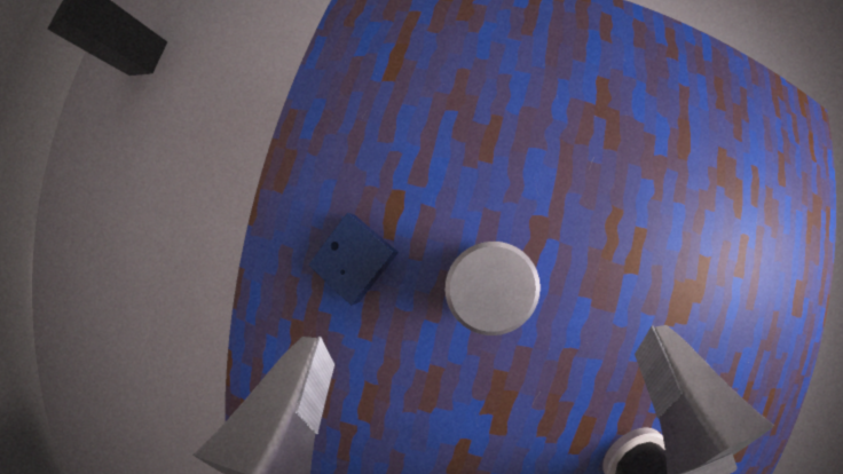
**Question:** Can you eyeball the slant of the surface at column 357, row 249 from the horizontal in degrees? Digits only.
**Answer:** 0

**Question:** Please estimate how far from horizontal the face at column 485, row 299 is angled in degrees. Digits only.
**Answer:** 0

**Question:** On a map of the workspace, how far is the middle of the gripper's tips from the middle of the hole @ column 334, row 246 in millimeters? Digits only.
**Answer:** 161

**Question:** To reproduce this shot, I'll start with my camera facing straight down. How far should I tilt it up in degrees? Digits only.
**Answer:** 10

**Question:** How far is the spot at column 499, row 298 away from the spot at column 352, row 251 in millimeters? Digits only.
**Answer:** 175

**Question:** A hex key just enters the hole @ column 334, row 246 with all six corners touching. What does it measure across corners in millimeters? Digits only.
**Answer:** 10

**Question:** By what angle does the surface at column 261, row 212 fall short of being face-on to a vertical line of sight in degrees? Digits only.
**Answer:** 0

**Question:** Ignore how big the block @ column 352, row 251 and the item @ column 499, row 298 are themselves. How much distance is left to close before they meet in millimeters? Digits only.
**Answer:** 66

